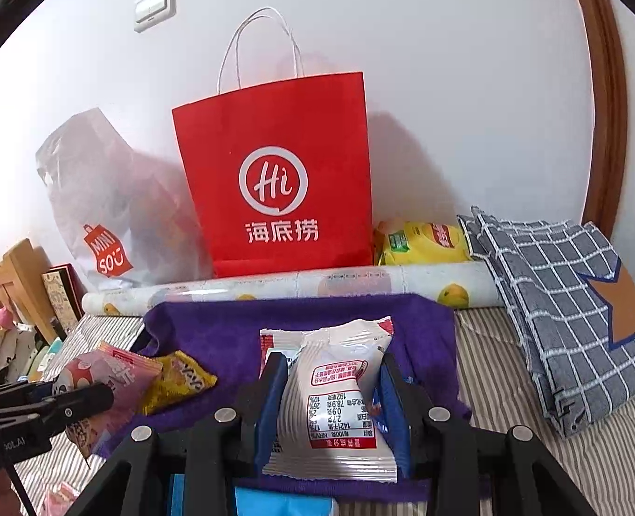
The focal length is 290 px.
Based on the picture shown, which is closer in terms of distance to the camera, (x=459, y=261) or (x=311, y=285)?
(x=311, y=285)

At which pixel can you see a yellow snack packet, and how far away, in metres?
[177,379], 0.234 metres

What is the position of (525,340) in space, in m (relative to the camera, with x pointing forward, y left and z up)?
(0.224, -0.209, -0.078)

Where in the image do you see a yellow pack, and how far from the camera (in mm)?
(420,241), 383 mm

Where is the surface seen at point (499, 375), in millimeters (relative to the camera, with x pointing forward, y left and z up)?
(230, -185, -115)

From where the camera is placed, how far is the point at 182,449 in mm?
61

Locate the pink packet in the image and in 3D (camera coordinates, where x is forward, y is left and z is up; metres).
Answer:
(112,374), at (0.145, 0.140, -0.073)

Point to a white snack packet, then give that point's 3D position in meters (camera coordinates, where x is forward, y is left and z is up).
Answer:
[336, 383], at (0.094, -0.006, -0.044)

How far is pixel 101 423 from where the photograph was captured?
0.129 meters

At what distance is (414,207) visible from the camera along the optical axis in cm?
44.6

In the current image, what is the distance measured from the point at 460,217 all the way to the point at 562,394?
0.316 m

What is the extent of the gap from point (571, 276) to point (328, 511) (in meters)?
0.392

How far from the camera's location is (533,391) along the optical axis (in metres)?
0.202

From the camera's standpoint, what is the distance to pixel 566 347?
19.3cm

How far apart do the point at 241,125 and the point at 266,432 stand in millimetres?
305

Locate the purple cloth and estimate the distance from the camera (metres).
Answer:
(224, 327), 0.327 metres

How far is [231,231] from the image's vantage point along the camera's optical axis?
366mm

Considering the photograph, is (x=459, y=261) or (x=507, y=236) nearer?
(x=507, y=236)

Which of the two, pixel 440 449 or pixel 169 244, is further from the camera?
pixel 169 244

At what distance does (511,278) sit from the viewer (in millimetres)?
250

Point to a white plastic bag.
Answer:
(103,206)

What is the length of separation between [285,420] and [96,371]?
0.468ft

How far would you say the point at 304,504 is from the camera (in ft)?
0.381
